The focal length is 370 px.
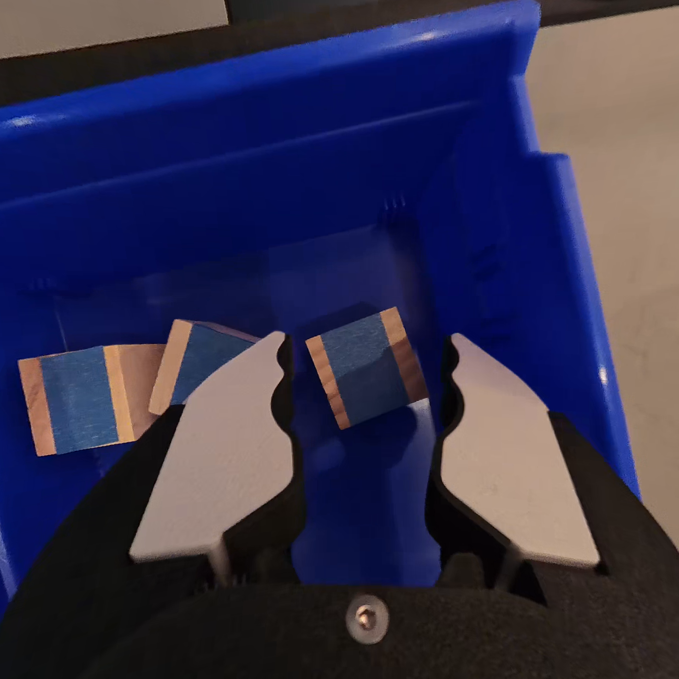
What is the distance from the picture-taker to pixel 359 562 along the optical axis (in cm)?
18.6

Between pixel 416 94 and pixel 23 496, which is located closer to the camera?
pixel 416 94

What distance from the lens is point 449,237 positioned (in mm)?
150

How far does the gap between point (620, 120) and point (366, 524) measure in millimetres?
241

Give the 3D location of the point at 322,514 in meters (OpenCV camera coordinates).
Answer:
(-0.007, 0.090, 0.187)

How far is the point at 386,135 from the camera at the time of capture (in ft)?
0.39

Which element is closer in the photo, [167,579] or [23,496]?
[167,579]

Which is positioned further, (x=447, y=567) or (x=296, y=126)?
(x=296, y=126)

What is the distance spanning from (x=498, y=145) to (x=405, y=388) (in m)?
0.09

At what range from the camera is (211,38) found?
0.637 ft

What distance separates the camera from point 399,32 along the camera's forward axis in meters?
0.09

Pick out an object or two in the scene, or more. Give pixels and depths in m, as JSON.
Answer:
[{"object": "blue bin", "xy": [263, 146], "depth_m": 0.113}]

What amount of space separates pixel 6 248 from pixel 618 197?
0.863 feet

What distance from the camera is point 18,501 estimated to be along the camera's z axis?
153 mm

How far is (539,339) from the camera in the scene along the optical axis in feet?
0.34

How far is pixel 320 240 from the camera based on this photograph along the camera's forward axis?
189 millimetres

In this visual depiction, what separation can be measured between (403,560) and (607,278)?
180 millimetres

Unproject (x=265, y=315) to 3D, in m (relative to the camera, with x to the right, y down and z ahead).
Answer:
(-0.035, -0.011, 0.190)
